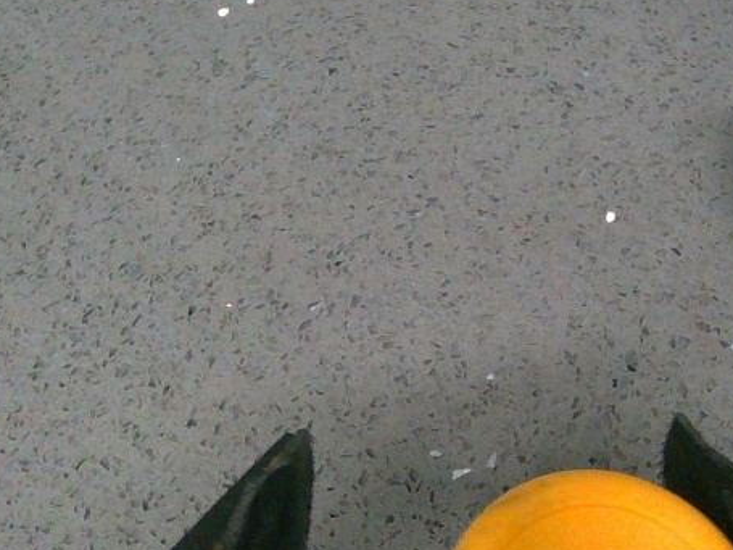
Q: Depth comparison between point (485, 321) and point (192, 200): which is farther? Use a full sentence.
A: Of the pair point (485, 321) and point (192, 200), the one farther out is point (192, 200).
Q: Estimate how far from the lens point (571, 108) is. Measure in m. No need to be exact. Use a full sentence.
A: The camera sees point (571, 108) at a depth of 0.21 m.
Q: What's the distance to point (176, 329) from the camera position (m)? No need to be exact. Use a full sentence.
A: In this image, the depth of point (176, 329) is roughly 0.19 m.
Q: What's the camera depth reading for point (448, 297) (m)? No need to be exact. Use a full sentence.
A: The distance between the lens and point (448, 297) is 0.18 m.
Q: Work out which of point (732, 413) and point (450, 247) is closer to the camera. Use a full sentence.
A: Of point (732, 413) and point (450, 247), the one in front from the camera's view is point (732, 413).
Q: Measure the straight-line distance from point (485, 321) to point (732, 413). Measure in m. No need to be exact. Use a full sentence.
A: The 3D distance between point (485, 321) and point (732, 413) comes to 0.07 m.
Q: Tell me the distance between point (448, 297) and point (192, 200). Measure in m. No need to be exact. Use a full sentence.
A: The straight-line distance between point (448, 297) and point (192, 200) is 0.09 m.
